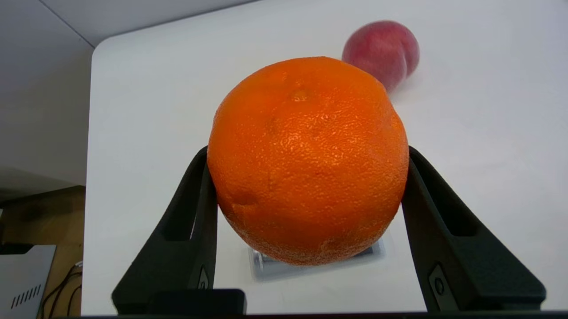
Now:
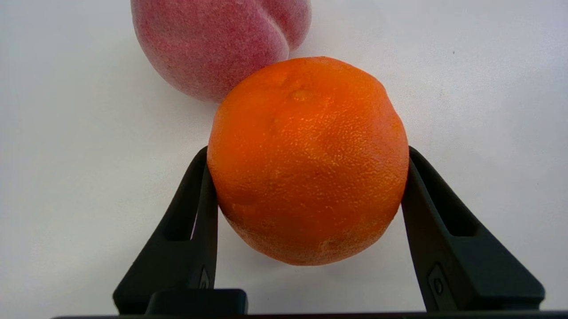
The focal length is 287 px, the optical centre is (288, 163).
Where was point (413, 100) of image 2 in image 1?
[461, 112]
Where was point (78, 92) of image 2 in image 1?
hidden
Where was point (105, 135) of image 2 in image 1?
hidden
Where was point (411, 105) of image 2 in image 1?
[459, 114]
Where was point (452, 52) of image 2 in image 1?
[486, 92]
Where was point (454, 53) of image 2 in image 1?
[486, 92]
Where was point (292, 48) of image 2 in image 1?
[407, 74]
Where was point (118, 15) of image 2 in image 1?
[318, 53]
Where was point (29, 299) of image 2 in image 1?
hidden
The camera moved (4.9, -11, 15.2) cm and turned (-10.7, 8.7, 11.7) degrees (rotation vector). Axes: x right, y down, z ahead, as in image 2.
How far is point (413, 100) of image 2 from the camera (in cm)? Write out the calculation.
In image 1: (461, 112)
Lens distortion: small
Without the rotation = (461, 112) rotated by (10.7, -8.7, -11.7) degrees = (396, 30)
Disparity in y = 30 - 100 = -70 px
Pixels from centre = 30 - 163 = -133 px
Depth = (focal length × move down - pixels from centre × move ahead) / disparity = (287 × (-11) - (-133) × 15.2) / (-70) = (-3157 - (-2021.6)) / (-70) = -1135.4 / (-70) = 16.2 cm
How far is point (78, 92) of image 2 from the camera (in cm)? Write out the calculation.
In image 1: hidden, so can't triangulate
Estimated depth ≈ 15.7 cm
